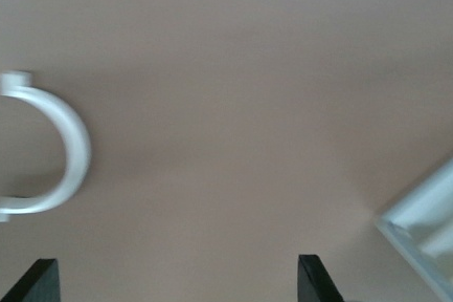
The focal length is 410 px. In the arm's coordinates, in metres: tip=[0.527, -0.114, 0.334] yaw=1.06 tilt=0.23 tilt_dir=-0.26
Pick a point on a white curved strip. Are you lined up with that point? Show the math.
White curved strip: pixel (16, 82)
Where the gripper would land: (179, 76)
Gap right in the image ~ -0.192 m
Gap up in the image ~ 0.003 m
Image right, in the arm's axes = (cos(yaw), sin(yaw)) = (cos(1.06), sin(1.06)) = (0.489, 0.872)
Image up, in the arm's axes = (-sin(yaw), cos(yaw)) = (-0.872, 0.489)
Move = gap right * image right + gap up * image up = -0.192 * (0.489, 0.872) + 0.003 * (-0.872, 0.489) = (-0.097, -0.166) m
New position = tip + move = (0.527, -0.114) + (-0.097, -0.166) = (0.430, -0.280) m
Length of the move = sqrt((-0.097)**2 + (-0.166)**2) = 0.192 m
Lined up (within 0.02 m)? 0.192 >= 0.02, so no
